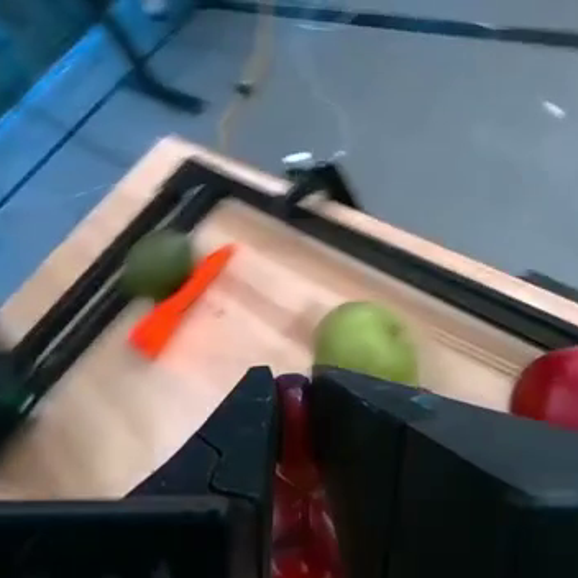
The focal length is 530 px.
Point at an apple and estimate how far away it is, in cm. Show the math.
Location: (362, 344)
Edge pixels: (317, 327), (415, 350)
Size in pixels = sqrt((415 - 317)^2 + (350 - 327)^2) = 101 px
Physical size: about 6.9 cm
Depth = focal length * physical size / size in pixels = 530 * 6.9 / 101 = 36.2 cm
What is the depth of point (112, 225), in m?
0.65
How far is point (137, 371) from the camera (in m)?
0.52
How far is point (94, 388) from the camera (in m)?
0.53
